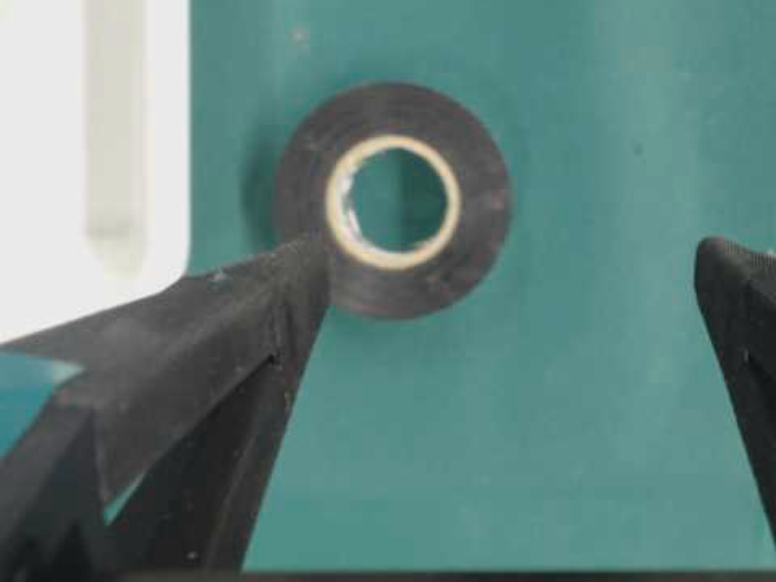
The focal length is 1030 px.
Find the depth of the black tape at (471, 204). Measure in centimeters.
About 28.5 centimeters.

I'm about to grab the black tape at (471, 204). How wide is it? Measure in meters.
About 0.065 meters.

